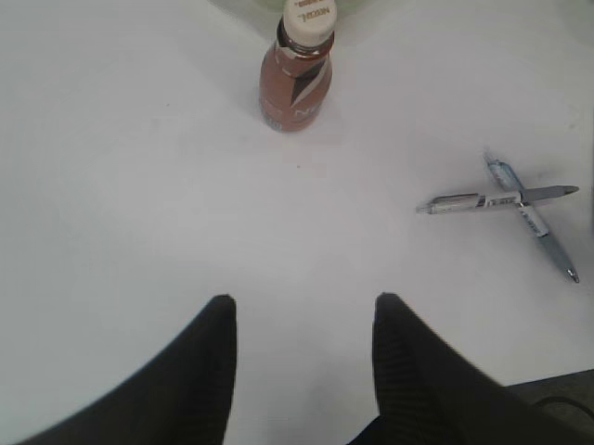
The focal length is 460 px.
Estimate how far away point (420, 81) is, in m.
0.452
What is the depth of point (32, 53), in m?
0.416
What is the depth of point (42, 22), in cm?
42.0
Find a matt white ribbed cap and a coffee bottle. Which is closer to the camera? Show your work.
Matt white ribbed cap: at (308, 19), depth: about 27.3 cm
Coffee bottle: at (295, 74), depth: about 32.1 cm
Comparison: 27.3 < 32.1
Closer: matt white ribbed cap
